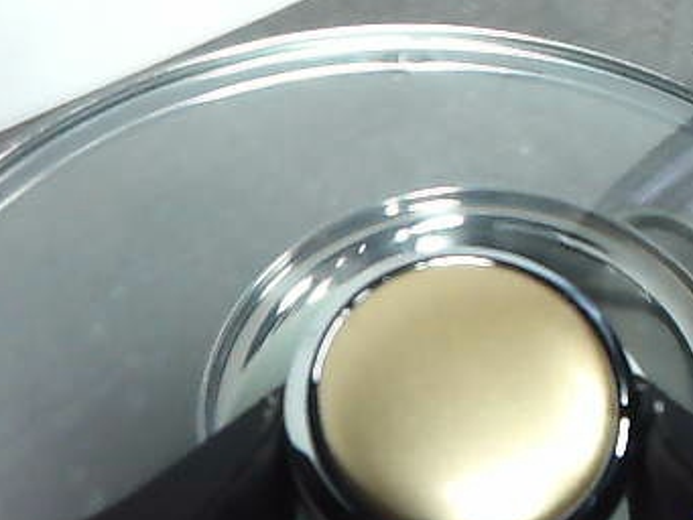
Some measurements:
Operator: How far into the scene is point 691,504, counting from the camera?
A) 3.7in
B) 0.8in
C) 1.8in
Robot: A
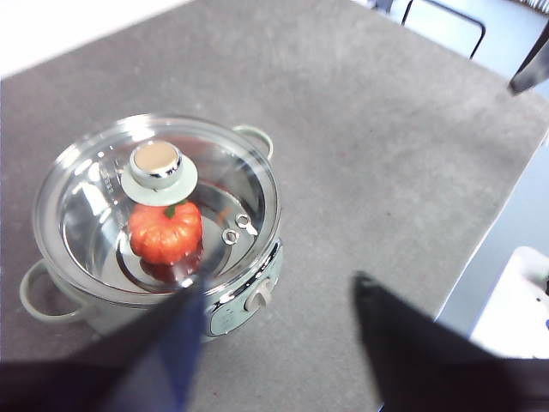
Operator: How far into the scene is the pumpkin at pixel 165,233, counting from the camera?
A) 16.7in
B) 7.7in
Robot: A
